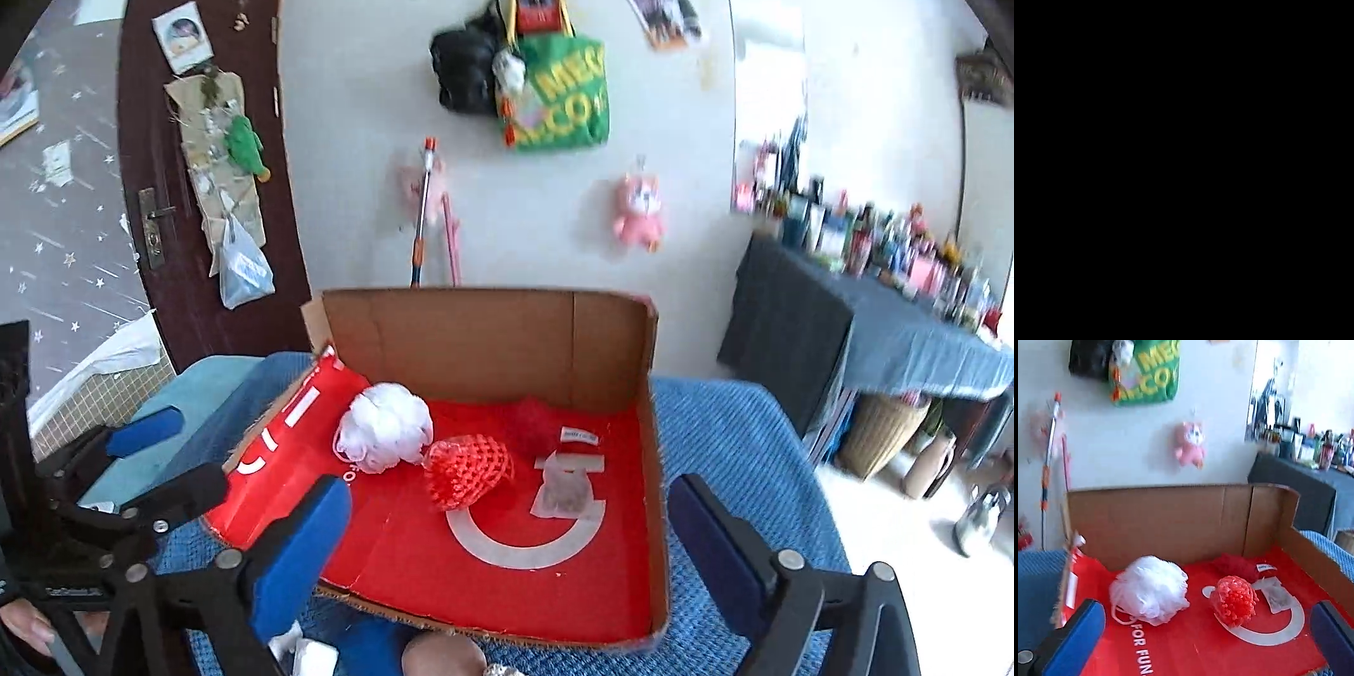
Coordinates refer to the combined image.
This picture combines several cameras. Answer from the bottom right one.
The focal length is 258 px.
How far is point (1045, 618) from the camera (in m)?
0.273
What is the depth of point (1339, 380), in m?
1.427
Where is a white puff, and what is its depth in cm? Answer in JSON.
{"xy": [1147, 595], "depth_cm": 27.8}
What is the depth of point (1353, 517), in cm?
104.9
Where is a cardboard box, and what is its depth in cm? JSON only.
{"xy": [1166, 518], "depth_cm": 37.9}
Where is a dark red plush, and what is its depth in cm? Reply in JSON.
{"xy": [1235, 566], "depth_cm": 39.1}
